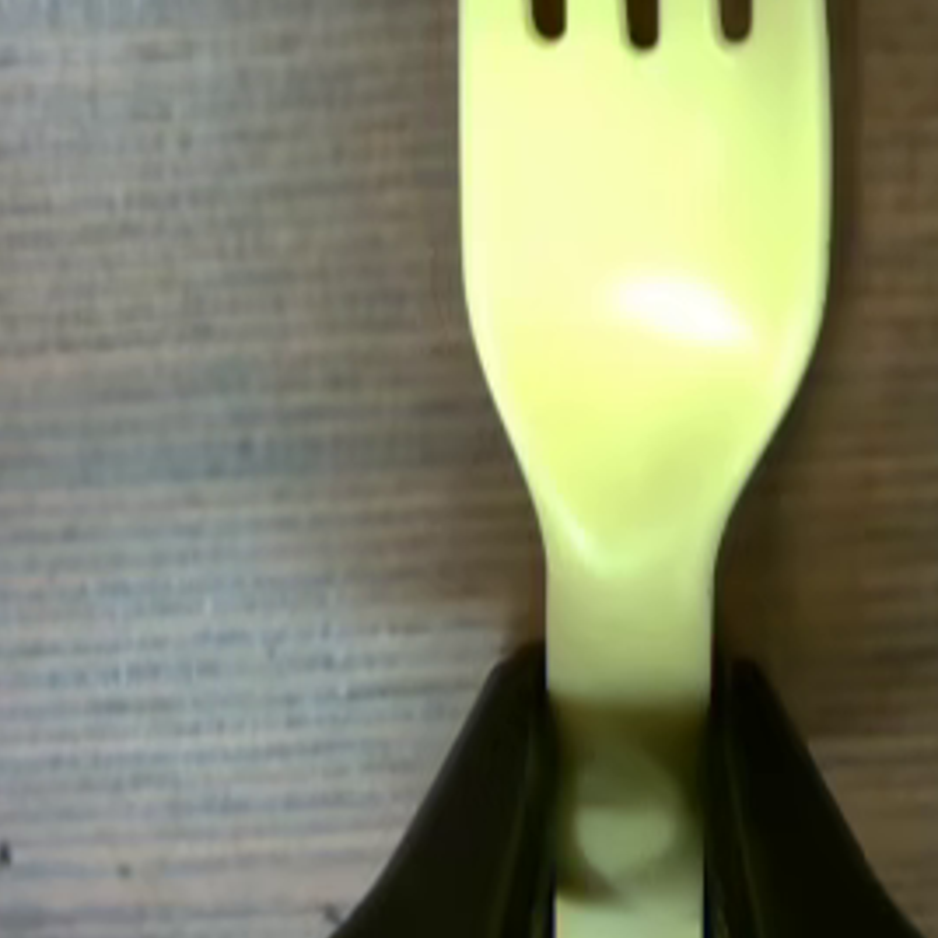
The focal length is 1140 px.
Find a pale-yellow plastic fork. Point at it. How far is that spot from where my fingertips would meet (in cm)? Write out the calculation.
Where the fingertips would meet: at (630, 716), depth ~ 9.5 cm
Pale-yellow plastic fork: at (645, 152), depth ~ 7.7 cm
Ahead = object depth - fingertip depth = 7.7 - 9.5 = -1.8 cm
Right of the fingertips ~ 0.1 cm
Down from the fingertips ~ -4.5 cm
Total distance = sqrt(ahead**2 + right**2 + down**2) = sqrt((-1.8)**2 + 0.1**2 + (-4.5)**2) = 4.8 cm
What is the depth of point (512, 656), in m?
0.09
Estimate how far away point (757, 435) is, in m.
0.08
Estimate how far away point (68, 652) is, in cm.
9.7
